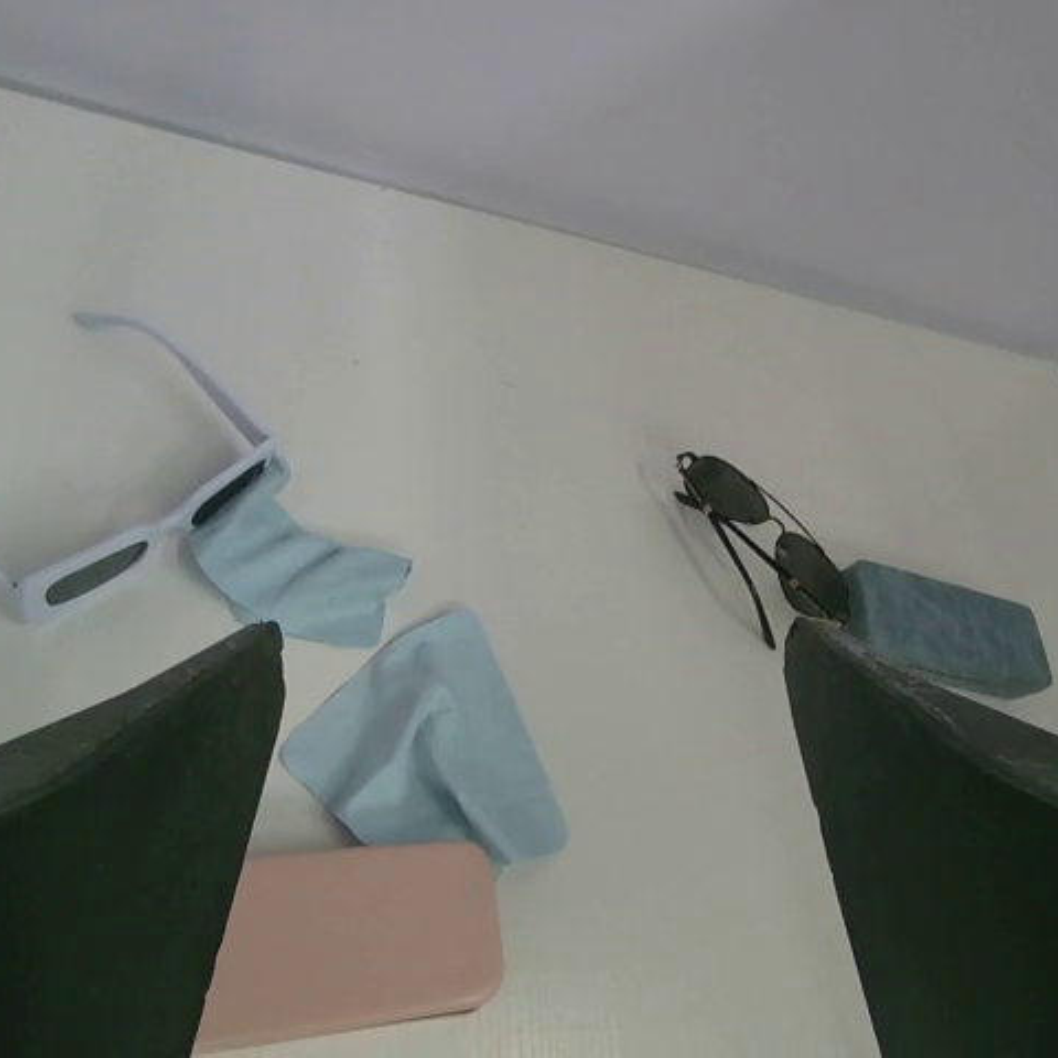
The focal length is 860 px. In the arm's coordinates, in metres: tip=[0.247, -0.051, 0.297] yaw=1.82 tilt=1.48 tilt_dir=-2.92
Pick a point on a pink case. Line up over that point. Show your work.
Pink case: at (351, 937)
Where the gripper would land: (308, 903)
Offset right in the picture ~ 0.020 m
Offset up in the picture ~ -0.011 m
Picture right, in the arm's axes = (cos(yaw), sin(yaw)) = (cos(1.82), sin(1.82)) = (-0.247, 0.969)
Picture up, in the arm's axes = (-sin(yaw), cos(yaw)) = (-0.969, -0.247)
Move = offset right * picture right + offset up * picture up = 0.020 * (-0.247, 0.969) + (-0.011) * (-0.969, -0.247) = (0.006, 0.022) m
Goal = tip + move = (0.247, -0.051) + (0.006, 0.022) = (0.253, -0.029) m
Length of the move = sqrt(0.006**2 + 0.022**2) = 0.023 m
Lined up before moving (within 0.02 m)? 0.023 >= 0.02, so no
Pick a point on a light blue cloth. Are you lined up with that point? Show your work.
Light blue cloth: at (419, 750)
Where the gripper would land: (308, 903)
Offset right in the picture ~ 0.045 m
Offset up in the picture ~ 0.076 m
Picture right, in the arm's axes = (cos(yaw), sin(yaw)) = (cos(1.82), sin(1.82)) = (-0.247, 0.969)
Picture up, in the arm's axes = (-sin(yaw), cos(yaw)) = (-0.969, -0.247)
Move = offset right * picture right + offset up * picture up = 0.045 * (-0.247, 0.969) + 0.076 * (-0.969, -0.247) = (-0.085, 0.025) m
Goal = tip + move = (0.247, -0.051) + (-0.085, 0.025) = (0.162, -0.026) m
Length of the move = sqrt((-0.085)**2 + 0.025**2) = 0.089 m
Lined up (within 0.02 m)? 0.089 >= 0.02, so no
